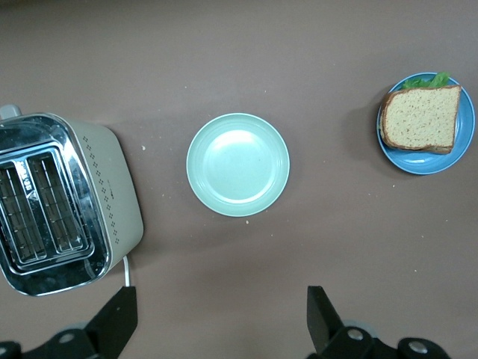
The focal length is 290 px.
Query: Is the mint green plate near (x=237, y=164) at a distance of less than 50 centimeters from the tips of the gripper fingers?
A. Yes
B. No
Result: A
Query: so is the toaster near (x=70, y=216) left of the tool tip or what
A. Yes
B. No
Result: A
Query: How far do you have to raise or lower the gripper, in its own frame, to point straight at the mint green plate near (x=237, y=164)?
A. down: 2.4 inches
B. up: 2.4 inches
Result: B
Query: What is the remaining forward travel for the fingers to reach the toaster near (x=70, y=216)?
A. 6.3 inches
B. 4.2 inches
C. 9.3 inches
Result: C
